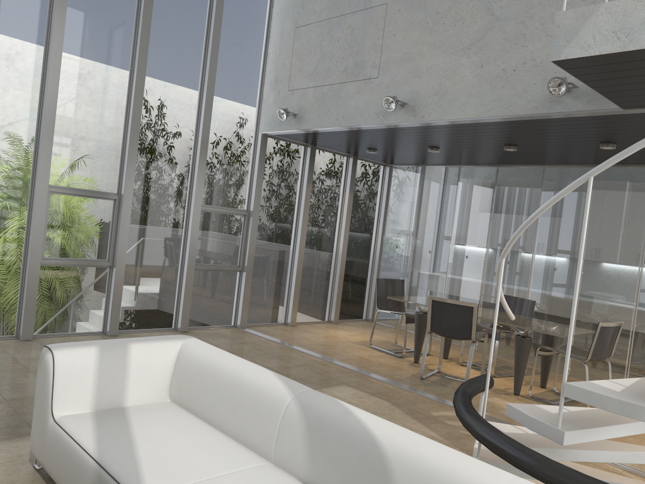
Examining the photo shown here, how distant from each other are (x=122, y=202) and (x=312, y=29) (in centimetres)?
313

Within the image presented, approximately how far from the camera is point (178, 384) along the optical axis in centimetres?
334

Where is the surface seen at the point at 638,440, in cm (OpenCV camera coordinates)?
(274, 173, 485)

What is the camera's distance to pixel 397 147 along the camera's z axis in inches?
296

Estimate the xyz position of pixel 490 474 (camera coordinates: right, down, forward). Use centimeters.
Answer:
(61, 84, 202)

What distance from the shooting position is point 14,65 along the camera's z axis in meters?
5.56

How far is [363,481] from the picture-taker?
2.27 m

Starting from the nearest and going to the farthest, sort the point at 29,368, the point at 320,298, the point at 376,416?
the point at 376,416 < the point at 29,368 < the point at 320,298

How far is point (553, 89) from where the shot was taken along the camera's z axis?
178 inches

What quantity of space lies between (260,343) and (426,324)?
2109 millimetres

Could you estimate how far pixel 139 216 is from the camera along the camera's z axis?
260 inches

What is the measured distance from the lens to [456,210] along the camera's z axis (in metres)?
8.52

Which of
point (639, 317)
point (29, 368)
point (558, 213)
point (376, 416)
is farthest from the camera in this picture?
point (558, 213)

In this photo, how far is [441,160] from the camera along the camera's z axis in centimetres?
822

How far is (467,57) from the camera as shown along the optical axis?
532cm

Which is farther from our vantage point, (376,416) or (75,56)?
(75,56)

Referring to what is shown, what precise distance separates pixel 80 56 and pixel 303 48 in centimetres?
263

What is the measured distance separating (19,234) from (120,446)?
392cm

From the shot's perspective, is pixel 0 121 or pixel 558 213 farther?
pixel 558 213

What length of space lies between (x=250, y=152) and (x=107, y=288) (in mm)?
2596

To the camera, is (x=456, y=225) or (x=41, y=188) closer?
(x=41, y=188)

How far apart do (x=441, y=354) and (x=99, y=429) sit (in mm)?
4548

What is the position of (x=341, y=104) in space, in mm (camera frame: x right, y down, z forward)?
(217, -1604, 6509)
